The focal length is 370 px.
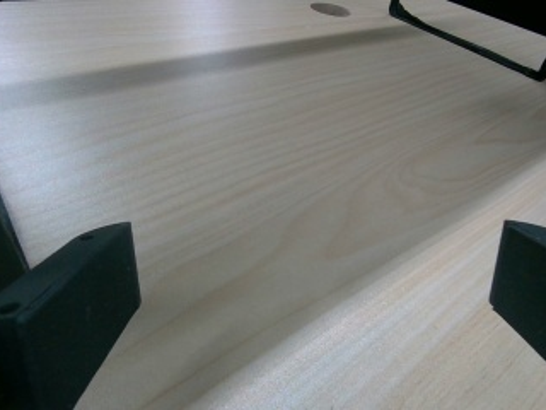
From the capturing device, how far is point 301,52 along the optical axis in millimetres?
324

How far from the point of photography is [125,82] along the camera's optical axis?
0.800ft

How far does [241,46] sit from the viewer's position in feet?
1.03

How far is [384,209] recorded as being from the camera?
18.6 cm

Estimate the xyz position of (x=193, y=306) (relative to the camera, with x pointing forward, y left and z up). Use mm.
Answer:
(134, 28, -37)

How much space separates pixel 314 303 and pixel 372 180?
8.9 centimetres

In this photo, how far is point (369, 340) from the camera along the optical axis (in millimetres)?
132

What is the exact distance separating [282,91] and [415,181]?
0.12m

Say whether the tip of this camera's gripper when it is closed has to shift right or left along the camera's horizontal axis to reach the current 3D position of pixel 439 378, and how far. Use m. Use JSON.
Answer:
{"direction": "right", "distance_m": 0.044}

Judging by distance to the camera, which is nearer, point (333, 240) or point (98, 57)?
point (333, 240)

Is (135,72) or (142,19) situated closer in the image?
(135,72)

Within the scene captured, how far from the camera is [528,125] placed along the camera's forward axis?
27.9cm

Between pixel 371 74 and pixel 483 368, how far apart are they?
246mm

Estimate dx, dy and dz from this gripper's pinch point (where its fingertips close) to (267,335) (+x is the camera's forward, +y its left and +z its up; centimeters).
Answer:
(1.6, 1.5, -3.8)

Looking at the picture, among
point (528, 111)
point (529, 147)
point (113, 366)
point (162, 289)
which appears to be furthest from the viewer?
point (528, 111)

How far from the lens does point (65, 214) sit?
0.16 meters

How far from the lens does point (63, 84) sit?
233mm

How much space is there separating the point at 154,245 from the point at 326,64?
23.0cm

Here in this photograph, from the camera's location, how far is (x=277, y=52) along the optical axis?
0.32 meters

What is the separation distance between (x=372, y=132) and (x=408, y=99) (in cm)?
6.7

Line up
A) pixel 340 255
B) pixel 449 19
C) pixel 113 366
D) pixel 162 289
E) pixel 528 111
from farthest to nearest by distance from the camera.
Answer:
pixel 449 19, pixel 528 111, pixel 340 255, pixel 162 289, pixel 113 366

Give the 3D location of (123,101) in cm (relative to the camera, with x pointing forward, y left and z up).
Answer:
(22.8, 9.1, 6.3)

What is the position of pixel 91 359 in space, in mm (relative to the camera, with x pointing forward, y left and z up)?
(73, 36, -30)

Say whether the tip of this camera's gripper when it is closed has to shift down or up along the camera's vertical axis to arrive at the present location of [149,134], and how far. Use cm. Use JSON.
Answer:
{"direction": "up", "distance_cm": 4.7}

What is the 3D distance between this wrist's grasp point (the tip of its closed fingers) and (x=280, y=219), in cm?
5.9

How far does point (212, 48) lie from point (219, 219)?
194 millimetres

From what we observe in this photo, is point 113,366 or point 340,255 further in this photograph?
point 340,255
